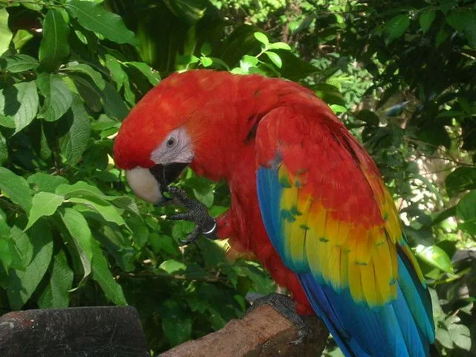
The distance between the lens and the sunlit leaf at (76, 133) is 1462 mm.
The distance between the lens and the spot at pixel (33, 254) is 1331 mm.
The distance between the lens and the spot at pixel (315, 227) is 1454 mm.
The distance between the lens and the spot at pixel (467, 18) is 1734 mm.
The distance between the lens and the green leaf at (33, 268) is 1333 mm.
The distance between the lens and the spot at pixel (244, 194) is 1479 mm.
